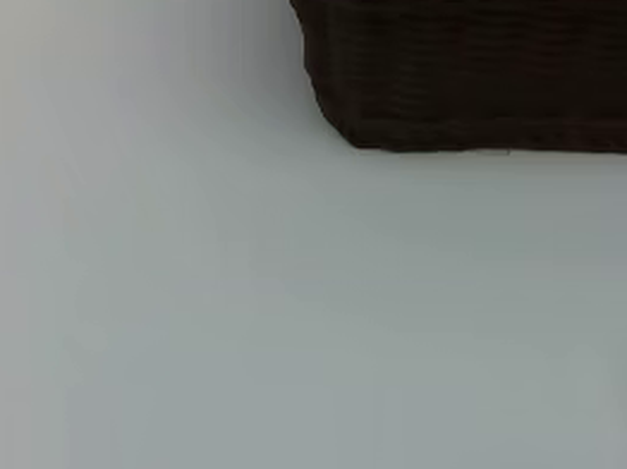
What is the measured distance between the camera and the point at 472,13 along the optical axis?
543 mm

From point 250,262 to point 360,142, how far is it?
8.1cm

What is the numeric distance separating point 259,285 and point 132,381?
67mm

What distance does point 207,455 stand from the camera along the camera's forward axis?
499 millimetres

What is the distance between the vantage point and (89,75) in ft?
2.119

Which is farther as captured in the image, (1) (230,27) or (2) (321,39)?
(1) (230,27)

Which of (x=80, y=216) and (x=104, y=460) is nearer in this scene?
(x=104, y=460)

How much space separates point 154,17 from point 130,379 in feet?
0.707

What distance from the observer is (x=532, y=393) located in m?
0.525

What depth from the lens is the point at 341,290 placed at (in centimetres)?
55.8

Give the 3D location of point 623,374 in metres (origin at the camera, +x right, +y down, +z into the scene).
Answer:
(0.115, 0.052, 0.533)

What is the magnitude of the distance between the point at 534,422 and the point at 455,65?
146 mm

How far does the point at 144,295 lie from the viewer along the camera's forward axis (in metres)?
0.554

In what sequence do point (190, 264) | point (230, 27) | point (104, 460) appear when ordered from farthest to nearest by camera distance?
point (230, 27), point (190, 264), point (104, 460)

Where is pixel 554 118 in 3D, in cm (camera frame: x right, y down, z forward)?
(9.9, -4.8, 60.2)

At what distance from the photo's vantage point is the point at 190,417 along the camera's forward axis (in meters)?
0.511

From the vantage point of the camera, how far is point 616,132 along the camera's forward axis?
607 mm

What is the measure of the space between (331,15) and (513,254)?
0.389ft

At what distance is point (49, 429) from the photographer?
506 mm

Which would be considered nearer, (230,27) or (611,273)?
(611,273)

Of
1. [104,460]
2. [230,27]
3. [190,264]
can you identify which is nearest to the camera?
[104,460]

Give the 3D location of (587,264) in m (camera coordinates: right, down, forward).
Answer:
(0.108, 0.012, 0.574)

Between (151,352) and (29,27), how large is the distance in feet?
0.671
